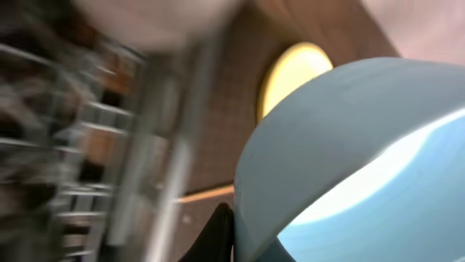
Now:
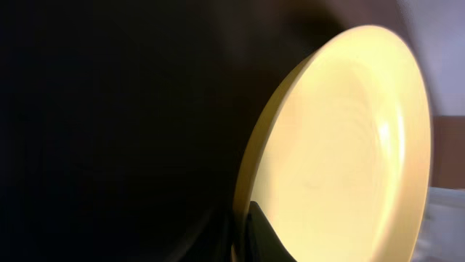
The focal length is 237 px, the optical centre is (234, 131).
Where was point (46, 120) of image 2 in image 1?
[233, 94]
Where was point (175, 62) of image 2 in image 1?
[258, 76]
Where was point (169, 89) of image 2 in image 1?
[256, 84]
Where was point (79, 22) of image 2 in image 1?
[239, 69]
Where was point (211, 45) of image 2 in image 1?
[268, 68]
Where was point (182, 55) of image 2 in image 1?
[260, 73]
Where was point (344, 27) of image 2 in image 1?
[326, 45]
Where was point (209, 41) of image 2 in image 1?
[267, 67]
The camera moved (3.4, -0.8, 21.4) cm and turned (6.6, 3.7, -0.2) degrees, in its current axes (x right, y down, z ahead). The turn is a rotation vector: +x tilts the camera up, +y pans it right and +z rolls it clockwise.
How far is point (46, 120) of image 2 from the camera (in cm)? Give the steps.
Match in image 1: (233, 94)
Lens distortion: small
With the camera's turn undone = (233, 94) rotated by (-6.6, -3.7, 0.2) degrees = (218, 122)
Shift in x = 218 - 46 = 172 px
Pixels from centre = 218 - 234 = -16 px
Depth = (focal length * move right - pixels from centre * move ahead) / shift = (237 * 3.4 - (-16) * 21.4) / 172 = (805.8 - (-342.4)) / 172 = 1148.2 / 172 = 6.7 cm
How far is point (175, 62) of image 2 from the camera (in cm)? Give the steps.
Match in image 1: (258, 76)
Lens distortion: small
With the camera's turn undone = (258, 76) rotated by (-6.6, -3.7, 0.2) degrees = (242, 104)
Shift in x = 242 - 175 = 67 px
Pixels from centre = 242 - 234 = 8 px
Depth = (focal length * move right - pixels from centre * move ahead) / shift = (237 * 3.4 - 8 * 21.4) / 67 = (805.8 - 171.2) / 67 = 634.6 / 67 = 9.5 cm
